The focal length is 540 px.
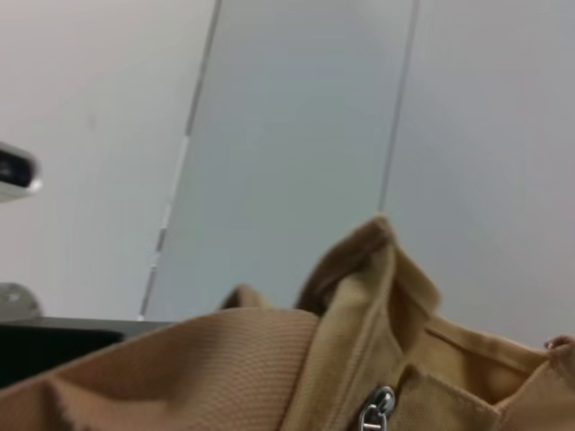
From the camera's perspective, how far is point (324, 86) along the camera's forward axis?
73.3 cm

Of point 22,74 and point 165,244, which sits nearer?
point 22,74

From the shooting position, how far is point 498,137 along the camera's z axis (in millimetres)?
603

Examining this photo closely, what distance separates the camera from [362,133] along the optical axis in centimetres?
68.4

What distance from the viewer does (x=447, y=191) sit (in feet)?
2.017

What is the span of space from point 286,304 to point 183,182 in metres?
0.293

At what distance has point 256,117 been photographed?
0.794 metres

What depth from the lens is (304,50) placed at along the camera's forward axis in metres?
0.766

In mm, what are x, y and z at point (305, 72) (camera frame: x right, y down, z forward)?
(16, -201, 758)

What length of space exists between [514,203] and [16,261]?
60.3cm

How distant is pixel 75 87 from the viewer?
73.3 cm

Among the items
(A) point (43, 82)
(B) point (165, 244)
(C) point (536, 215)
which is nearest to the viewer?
(C) point (536, 215)

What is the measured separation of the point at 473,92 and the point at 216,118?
0.392 m

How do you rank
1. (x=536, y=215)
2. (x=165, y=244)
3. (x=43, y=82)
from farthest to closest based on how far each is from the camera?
(x=165, y=244), (x=43, y=82), (x=536, y=215)

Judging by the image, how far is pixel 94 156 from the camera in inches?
30.14

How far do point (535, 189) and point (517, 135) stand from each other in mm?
64

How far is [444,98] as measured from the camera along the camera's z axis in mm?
642

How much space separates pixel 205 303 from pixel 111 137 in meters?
0.273

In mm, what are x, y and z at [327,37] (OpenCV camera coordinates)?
(46, -246, 747)

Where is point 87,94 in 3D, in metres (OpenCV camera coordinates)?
(-0.281, -0.166, 0.747)

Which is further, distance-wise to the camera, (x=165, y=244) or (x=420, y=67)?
(x=165, y=244)

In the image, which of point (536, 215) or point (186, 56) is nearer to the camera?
point (536, 215)

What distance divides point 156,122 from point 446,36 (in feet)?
1.439
